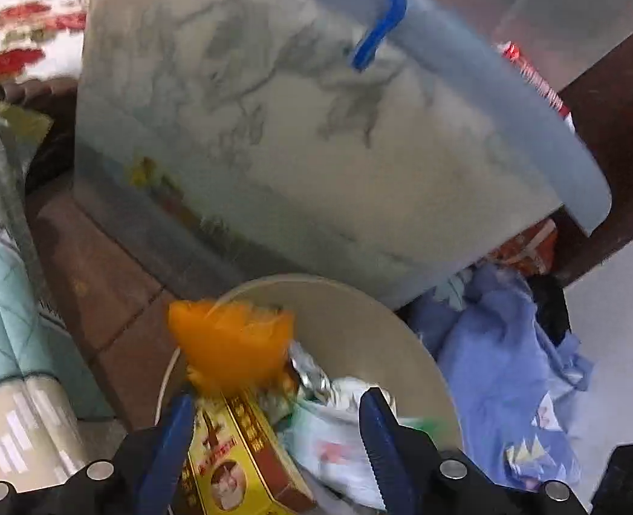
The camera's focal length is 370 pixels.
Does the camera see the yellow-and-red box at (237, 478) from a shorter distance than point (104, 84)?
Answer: yes
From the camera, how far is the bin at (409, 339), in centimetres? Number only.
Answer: 26.5
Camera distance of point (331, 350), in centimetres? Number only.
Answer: 28.0
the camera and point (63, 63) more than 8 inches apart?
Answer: yes
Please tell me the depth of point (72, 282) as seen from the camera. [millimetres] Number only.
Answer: 363
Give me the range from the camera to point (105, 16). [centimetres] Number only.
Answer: 22.5
